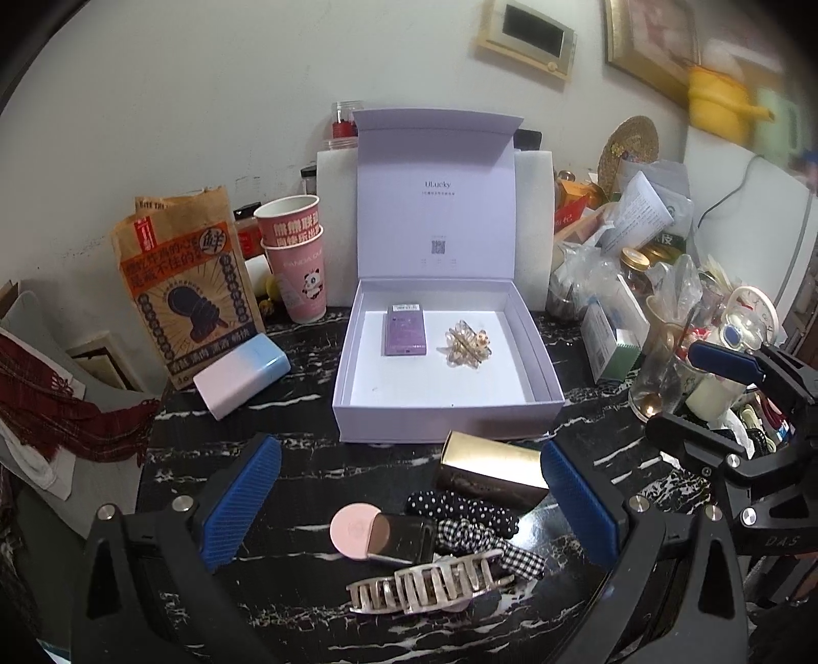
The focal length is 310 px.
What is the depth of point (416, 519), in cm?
22.1
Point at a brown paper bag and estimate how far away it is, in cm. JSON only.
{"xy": [189, 285], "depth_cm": 30.4}
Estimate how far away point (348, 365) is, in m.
0.349
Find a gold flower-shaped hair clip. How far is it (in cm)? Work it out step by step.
Position in the image: (467, 342)
Opposite edges: (467, 323), (470, 366)
Span in the image = sqrt((470 - 467)^2 + (366 - 323)^2) = 43 px
Actual span ≈ 5.6 cm
Depth = focal length * actual span / span in the image = 310 * 5.6 / 43 = 40.4 cm
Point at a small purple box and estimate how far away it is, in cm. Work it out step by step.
Position in the image: (406, 329)
Opposite edges: (385, 330), (424, 329)
Span in the image = sqrt((424 - 385)^2 + (330 - 329)^2) = 39 px
Actual span ≈ 5.3 cm
Depth = focal length * actual span / span in the image = 310 * 5.3 / 39 = 42.1 cm
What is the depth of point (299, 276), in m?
0.398
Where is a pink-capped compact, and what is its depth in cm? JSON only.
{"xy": [355, 531], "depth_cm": 22.4}
